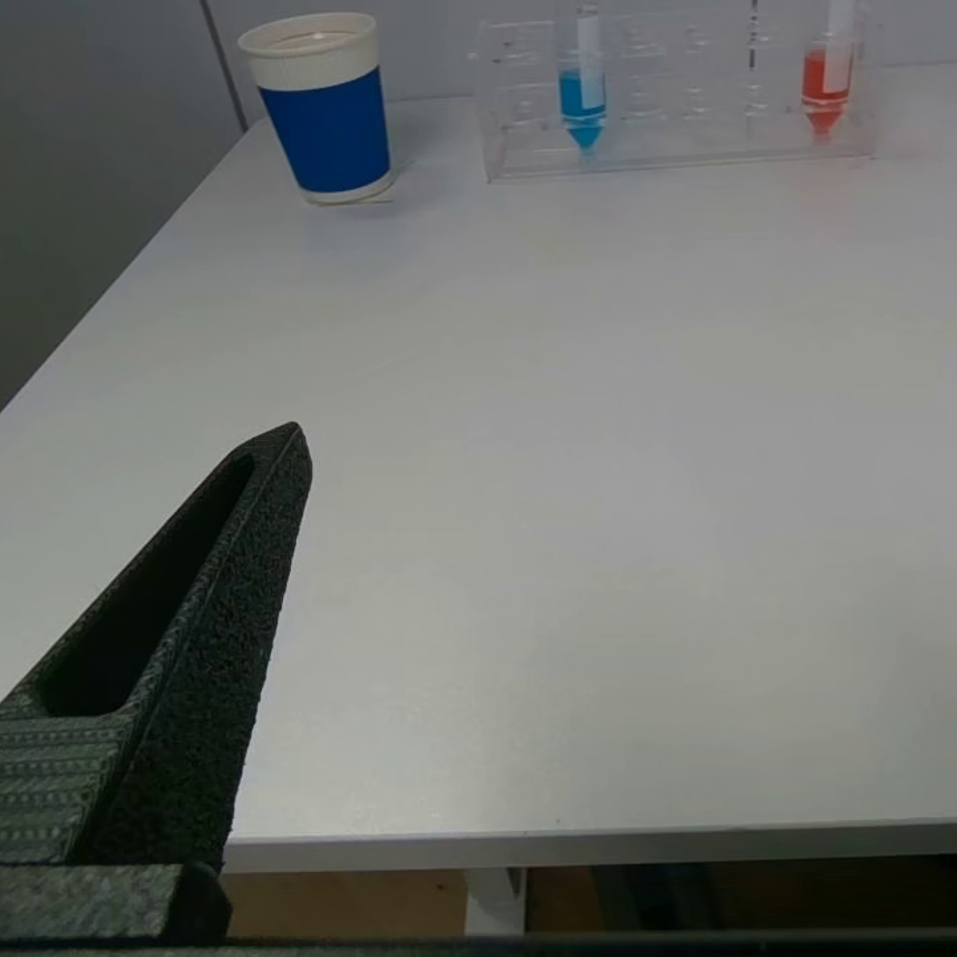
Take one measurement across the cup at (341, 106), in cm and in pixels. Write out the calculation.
Real size ≈ 6.4 cm
Edges: (268, 114), (383, 102)
Size in pixels = √((383 − 268)² + (114 − 102)²) = 116 px
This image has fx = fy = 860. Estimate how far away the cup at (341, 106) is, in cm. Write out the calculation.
Distance from the camera = focal length × real size / size in pixels = 860 × 6.4 / 116 = 47.4 cm
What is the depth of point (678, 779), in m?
0.229
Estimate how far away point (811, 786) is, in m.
0.224
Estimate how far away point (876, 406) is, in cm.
33.3
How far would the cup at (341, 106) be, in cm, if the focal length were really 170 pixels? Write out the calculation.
Distance from the camera = focal length × real size / size in pixels = 170 × 6.4 / 116 = 9.4 cm
